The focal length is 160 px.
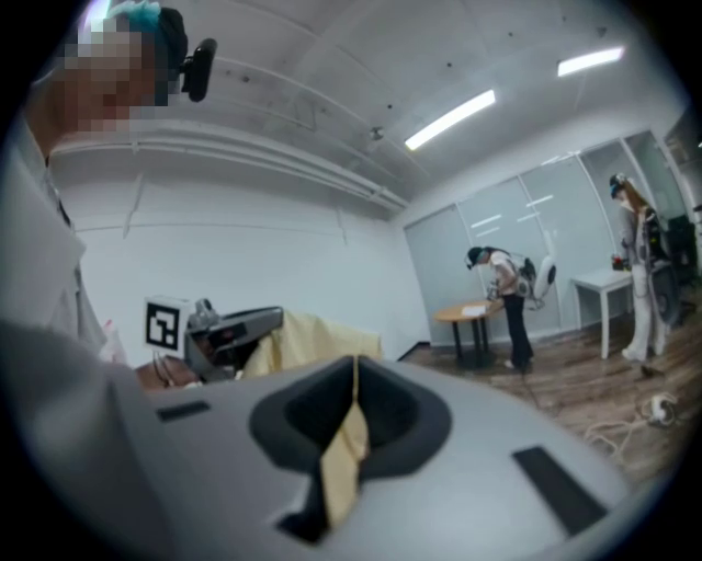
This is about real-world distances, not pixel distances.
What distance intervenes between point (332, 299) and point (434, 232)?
7.002 feet

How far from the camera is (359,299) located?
2.262 m

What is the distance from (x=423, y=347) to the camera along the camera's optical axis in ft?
9.338

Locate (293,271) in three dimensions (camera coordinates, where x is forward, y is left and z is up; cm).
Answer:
(173.2, 67.5, 5.9)

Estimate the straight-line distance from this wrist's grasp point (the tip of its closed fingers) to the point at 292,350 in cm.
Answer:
13.4

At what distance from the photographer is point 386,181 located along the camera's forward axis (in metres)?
3.267

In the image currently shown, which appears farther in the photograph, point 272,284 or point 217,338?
point 272,284

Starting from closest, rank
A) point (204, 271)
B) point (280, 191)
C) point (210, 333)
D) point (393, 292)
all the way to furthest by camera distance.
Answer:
point (210, 333) → point (204, 271) → point (280, 191) → point (393, 292)

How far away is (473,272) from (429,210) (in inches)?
52.15

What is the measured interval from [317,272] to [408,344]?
207.0 centimetres

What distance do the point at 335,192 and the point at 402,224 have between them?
1454 millimetres

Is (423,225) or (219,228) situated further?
(423,225)

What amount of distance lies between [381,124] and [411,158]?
2.498ft

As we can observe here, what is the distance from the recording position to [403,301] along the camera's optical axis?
2.967 meters

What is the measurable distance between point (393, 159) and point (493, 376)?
3.740 meters

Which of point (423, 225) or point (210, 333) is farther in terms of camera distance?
point (423, 225)

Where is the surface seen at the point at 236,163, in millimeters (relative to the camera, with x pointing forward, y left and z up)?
(1528, 1461, 1388)

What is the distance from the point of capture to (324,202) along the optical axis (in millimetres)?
2324

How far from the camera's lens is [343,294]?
6.926ft

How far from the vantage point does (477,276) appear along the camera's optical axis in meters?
2.275

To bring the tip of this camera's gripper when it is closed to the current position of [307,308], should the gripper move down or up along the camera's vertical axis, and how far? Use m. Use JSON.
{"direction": "down", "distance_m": 0.293}

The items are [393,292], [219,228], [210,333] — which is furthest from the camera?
[393,292]

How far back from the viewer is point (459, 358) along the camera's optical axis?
6.696ft

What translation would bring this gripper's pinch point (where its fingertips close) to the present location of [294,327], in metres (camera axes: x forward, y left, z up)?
(0.118, 0.081, -0.020)

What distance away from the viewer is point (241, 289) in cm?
133.3

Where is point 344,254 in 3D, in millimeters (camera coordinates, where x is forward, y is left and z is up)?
(2316, 147, 310)

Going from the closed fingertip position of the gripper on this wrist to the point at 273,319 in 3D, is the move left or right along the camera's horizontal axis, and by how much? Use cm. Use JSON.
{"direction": "left", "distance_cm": 10.6}
